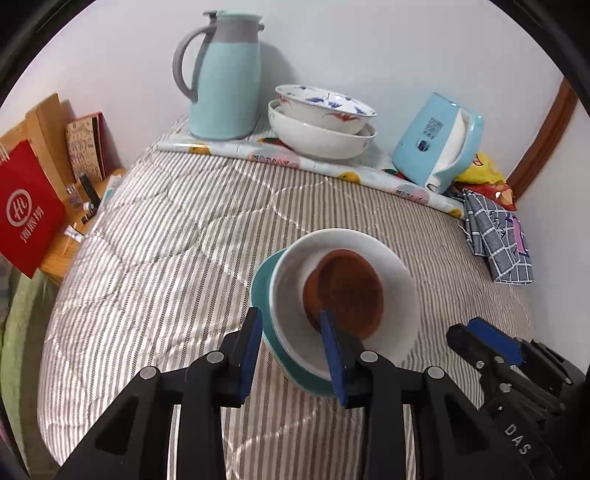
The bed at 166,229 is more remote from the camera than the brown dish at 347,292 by 7 cm.
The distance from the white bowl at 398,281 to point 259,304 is 12 cm.
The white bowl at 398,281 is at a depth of 18 cm.
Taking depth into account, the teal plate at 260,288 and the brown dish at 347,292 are 7 cm apart.
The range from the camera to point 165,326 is 19 cm.
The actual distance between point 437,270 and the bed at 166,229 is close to 38 cm.
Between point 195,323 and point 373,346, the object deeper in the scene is point 195,323.
